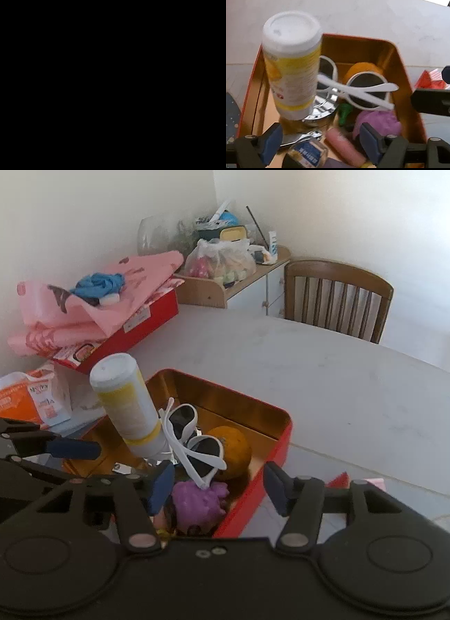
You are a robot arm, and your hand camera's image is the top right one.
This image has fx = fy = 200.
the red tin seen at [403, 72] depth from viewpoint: 0.235 m
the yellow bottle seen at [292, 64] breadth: 0.042 m
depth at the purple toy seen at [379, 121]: 0.192 m
